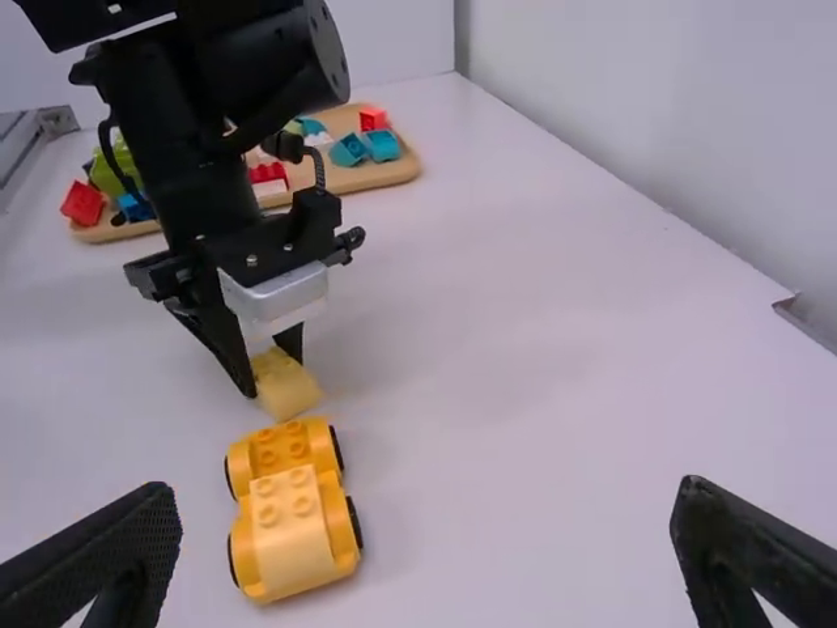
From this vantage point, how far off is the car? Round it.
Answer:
0.23 m
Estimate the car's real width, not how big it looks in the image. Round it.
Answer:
0.05 m
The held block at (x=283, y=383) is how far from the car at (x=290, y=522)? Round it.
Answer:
0.11 m
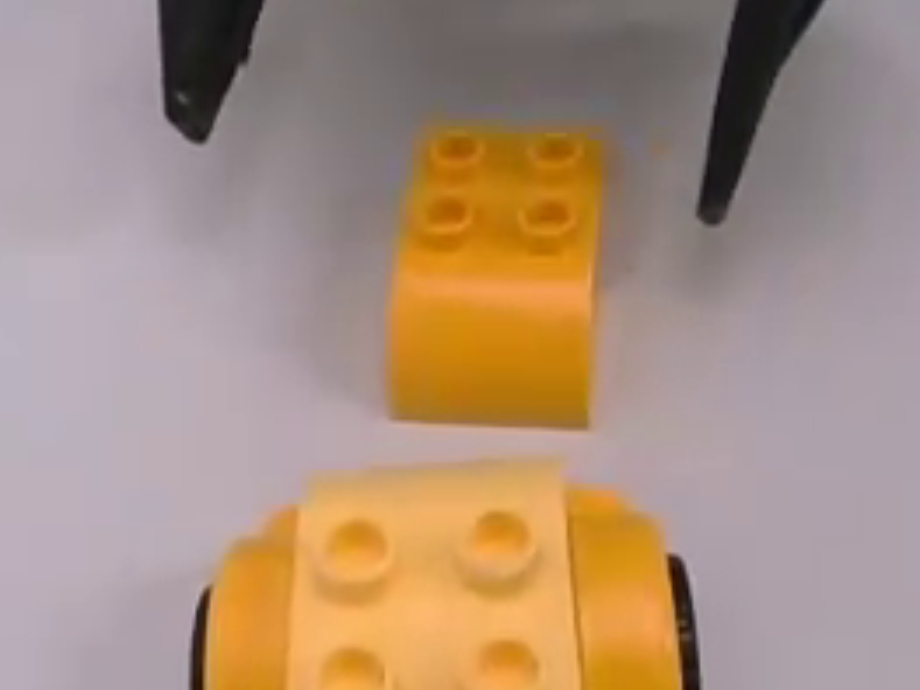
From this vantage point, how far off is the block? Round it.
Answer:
0.21 m
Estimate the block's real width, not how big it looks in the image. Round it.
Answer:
0.03 m
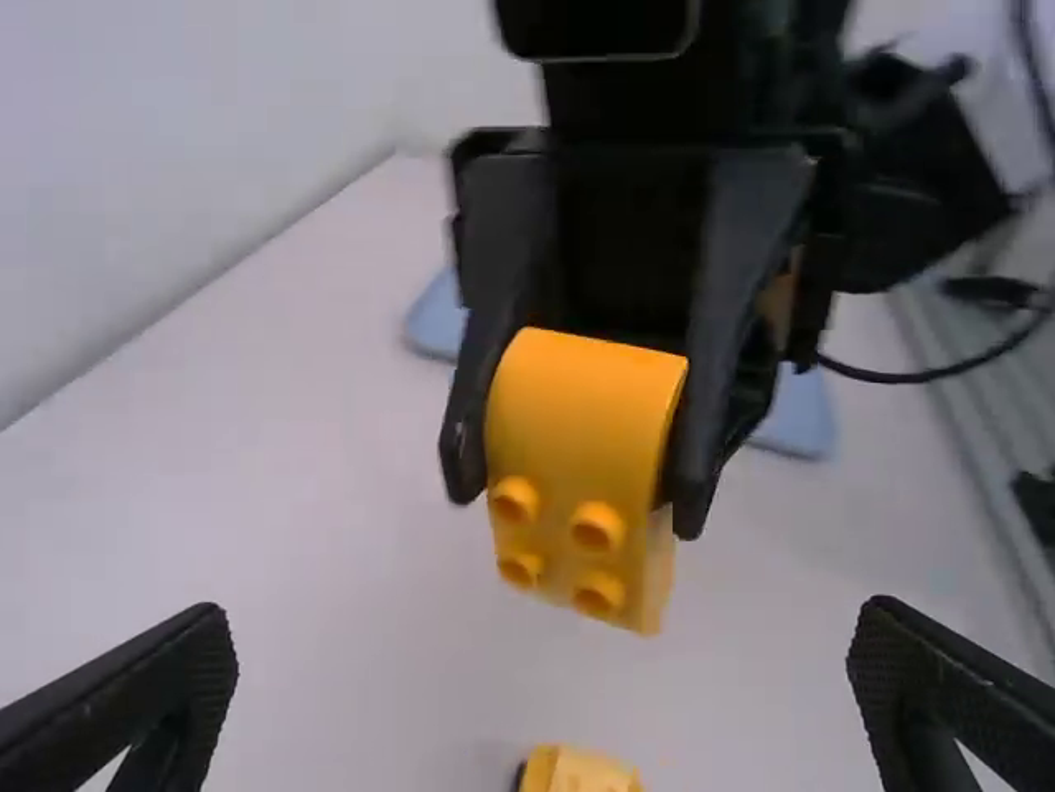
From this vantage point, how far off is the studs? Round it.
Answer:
0.10 m
